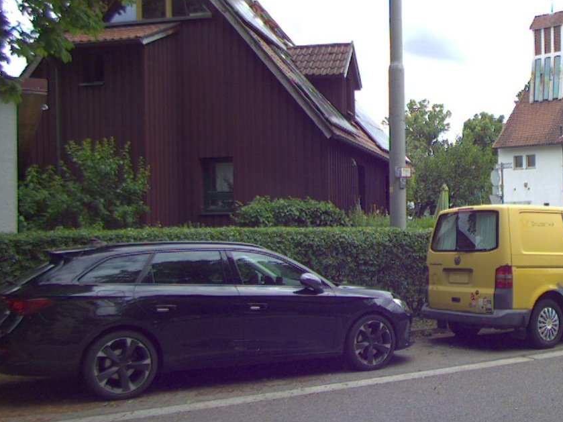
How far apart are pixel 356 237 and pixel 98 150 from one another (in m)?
6.72

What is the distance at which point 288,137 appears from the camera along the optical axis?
53.8ft

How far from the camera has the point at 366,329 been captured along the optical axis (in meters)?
7.50

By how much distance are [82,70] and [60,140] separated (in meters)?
2.53

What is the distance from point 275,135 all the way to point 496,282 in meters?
9.06

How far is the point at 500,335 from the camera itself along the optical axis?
9411 mm

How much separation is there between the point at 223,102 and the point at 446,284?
31.1ft

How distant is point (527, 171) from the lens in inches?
2066

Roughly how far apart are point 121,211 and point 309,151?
451 cm

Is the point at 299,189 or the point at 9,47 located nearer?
the point at 9,47

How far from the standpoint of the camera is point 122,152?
15580 mm

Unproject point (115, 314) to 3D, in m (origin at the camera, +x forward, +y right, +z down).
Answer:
(6.51, -1.49, 0.93)

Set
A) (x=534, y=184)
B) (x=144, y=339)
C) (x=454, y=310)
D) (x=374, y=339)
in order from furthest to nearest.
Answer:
(x=534, y=184), (x=454, y=310), (x=374, y=339), (x=144, y=339)

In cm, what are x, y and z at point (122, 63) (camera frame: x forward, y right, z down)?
(1657, -359, -330)

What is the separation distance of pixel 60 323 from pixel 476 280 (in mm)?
5092

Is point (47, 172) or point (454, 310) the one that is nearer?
point (454, 310)

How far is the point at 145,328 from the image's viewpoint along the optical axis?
6.64 m

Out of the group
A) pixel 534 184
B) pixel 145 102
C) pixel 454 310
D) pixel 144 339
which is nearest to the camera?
pixel 144 339

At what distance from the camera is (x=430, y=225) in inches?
386

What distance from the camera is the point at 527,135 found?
52.0m

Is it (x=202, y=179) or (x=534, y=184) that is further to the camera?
(x=534, y=184)

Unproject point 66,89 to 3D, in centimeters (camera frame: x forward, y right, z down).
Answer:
(1715, -498, -276)

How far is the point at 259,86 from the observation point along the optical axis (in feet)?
54.9
